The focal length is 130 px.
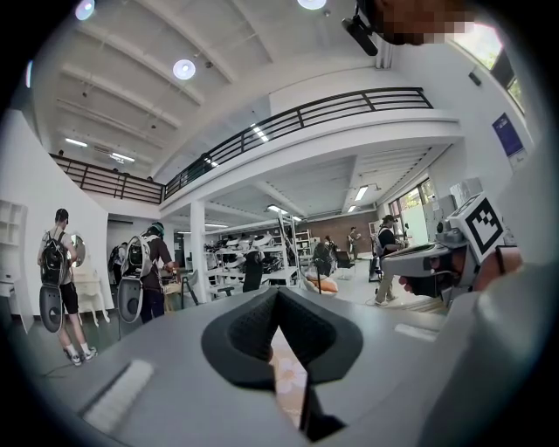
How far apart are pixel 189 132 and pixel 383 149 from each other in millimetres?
5383

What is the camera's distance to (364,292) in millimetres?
2648

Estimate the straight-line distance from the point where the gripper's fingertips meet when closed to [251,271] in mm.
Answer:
1730

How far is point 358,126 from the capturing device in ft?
4.57

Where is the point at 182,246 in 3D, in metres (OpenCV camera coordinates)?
(-4.923, 1.270, 5.895)

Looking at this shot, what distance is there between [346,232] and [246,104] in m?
5.52

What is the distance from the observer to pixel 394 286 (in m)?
2.19

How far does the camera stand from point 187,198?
9.247 feet

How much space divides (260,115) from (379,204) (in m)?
5.94

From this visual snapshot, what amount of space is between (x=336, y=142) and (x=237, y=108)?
3.01 metres

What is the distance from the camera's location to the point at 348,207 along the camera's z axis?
4.93 m

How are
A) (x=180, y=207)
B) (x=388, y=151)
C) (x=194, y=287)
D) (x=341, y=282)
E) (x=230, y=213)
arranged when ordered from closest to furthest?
(x=388, y=151)
(x=194, y=287)
(x=180, y=207)
(x=341, y=282)
(x=230, y=213)

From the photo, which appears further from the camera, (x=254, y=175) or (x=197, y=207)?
(x=197, y=207)

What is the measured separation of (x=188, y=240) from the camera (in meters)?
6.12

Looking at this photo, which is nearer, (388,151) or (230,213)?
(388,151)

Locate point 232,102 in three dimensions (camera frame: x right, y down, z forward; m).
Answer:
(-1.237, -3.263, 2.742)

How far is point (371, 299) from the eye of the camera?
2.21 metres

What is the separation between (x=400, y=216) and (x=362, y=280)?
10.242 feet

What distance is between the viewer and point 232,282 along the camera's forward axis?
2.86 metres

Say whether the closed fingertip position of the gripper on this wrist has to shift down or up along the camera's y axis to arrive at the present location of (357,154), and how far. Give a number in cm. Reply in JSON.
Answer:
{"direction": "up", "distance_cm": 113.1}

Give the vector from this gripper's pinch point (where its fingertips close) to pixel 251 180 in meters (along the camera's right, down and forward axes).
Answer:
(-0.463, -0.781, 2.091)

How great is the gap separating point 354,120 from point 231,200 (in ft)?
11.39

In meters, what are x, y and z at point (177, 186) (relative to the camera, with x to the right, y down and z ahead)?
(-3.176, -1.134, 3.502)

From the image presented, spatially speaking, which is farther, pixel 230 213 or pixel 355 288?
pixel 230 213

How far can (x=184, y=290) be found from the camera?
2037 mm

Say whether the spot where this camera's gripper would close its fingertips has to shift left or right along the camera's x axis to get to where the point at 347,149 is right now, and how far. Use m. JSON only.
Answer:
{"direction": "right", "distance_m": 0.932}

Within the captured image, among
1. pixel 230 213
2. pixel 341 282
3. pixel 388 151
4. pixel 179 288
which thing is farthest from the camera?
pixel 230 213
